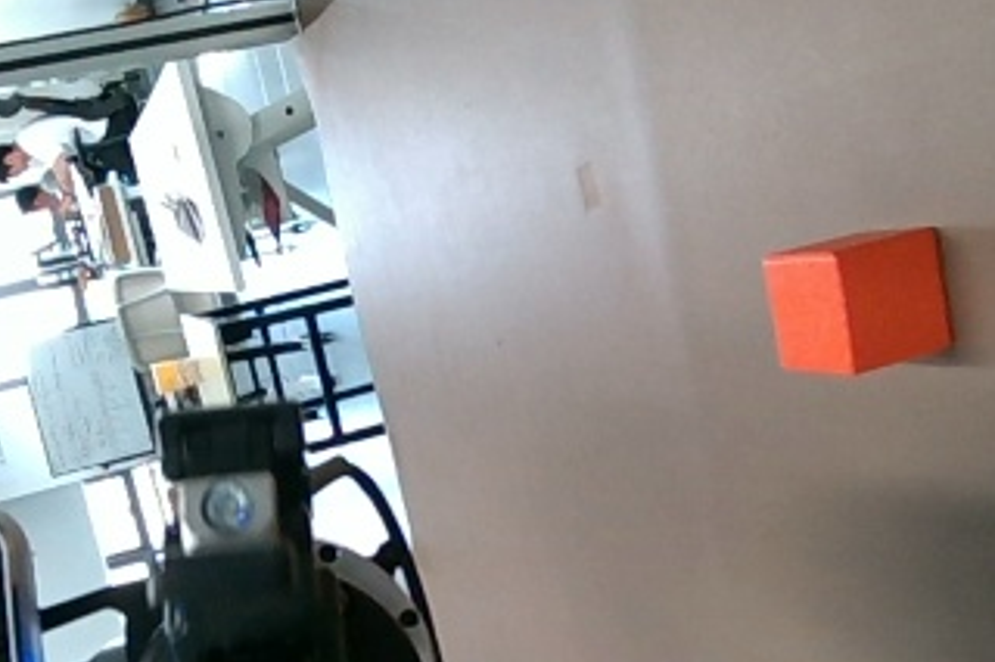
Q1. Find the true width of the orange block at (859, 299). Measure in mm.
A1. 65

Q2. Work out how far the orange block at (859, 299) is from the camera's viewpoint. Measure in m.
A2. 0.461

